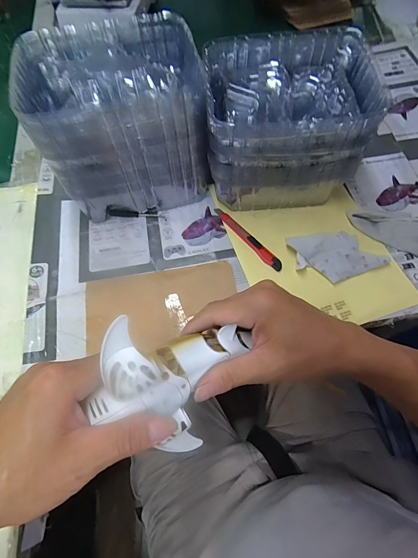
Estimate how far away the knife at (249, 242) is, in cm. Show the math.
Edge pixels: (215, 209), (281, 270)
Real size across the view ≈ 13.5 cm
Apparent size = √((281 - 215)² + (270 - 209)²) = 90 px
Focal length ≈ 300 px
Depth = focal length · real size / apparent size = 300 · 13.5 / 90 = 45.0 cm
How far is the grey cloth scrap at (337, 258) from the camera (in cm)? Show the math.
Edge pixels: (297, 269), (384, 256)
Real size across the view ≈ 12.4 cm
Apparent size = √((384 - 297)² + (269 - 256)²) = 88 px
Depth = focal length · real size / apparent size = 300 · 12.4 / 88 = 42.3 cm
